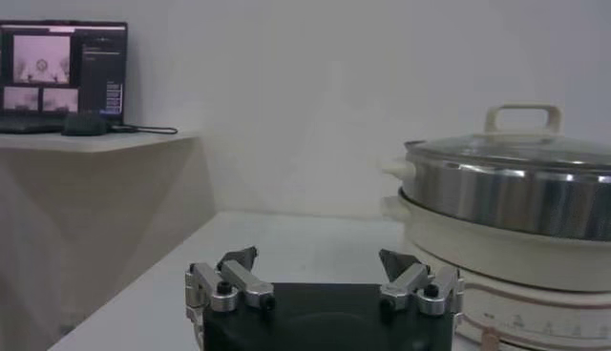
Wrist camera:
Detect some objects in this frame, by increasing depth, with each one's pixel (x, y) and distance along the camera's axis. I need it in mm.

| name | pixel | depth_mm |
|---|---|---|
| white electric cooking pot | [532, 208] | 306 |
| black laptop | [51, 71] | 789 |

